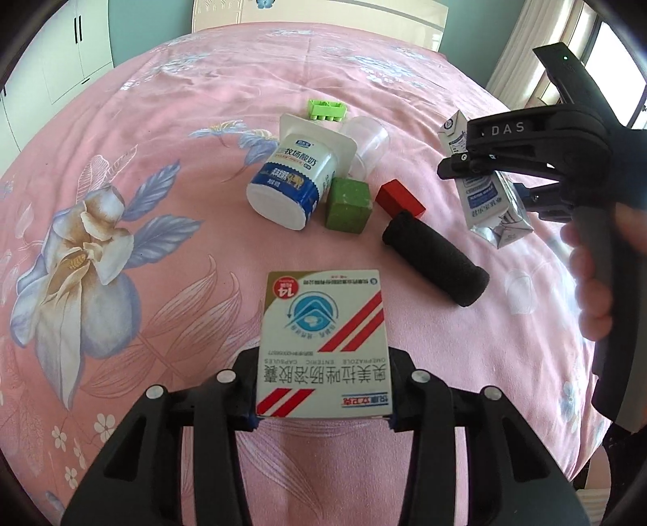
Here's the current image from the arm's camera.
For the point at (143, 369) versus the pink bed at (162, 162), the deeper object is the pink bed at (162, 162).
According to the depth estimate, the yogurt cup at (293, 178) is 14 cm from the camera.
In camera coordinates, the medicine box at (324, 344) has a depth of 8 cm.
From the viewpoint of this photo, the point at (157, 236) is 15 cm away.
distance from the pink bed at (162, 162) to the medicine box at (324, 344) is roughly 24 cm
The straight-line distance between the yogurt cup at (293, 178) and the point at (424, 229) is 10 cm.
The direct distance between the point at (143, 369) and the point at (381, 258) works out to 18 cm.
